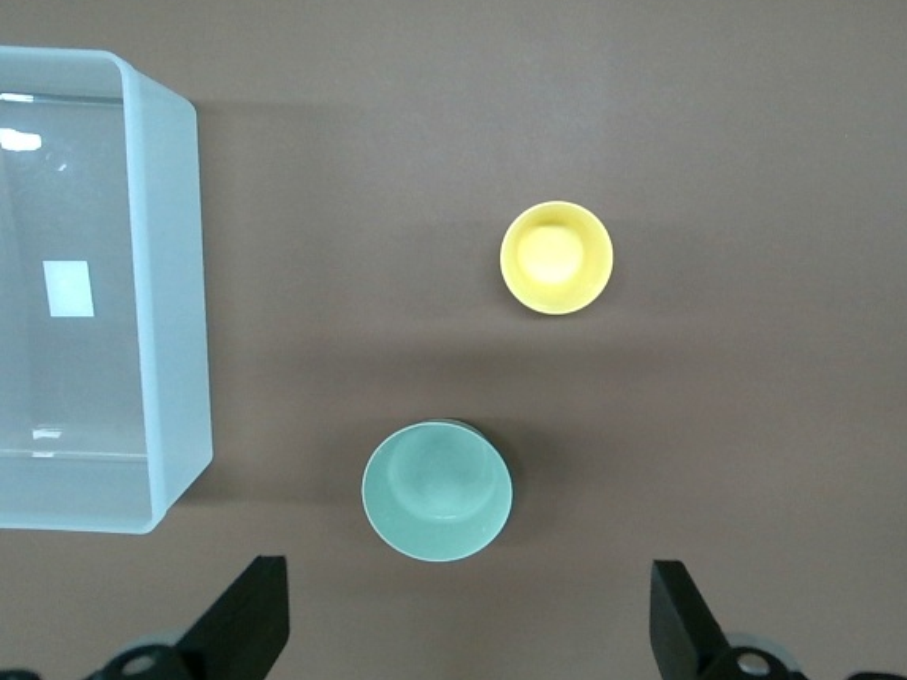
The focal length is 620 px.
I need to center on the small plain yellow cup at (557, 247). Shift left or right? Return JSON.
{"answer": "right"}
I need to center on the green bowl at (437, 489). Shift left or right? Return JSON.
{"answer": "left"}
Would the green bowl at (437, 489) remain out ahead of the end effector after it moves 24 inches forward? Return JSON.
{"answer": false}
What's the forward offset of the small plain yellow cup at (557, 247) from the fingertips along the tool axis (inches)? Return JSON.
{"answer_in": 13.4}
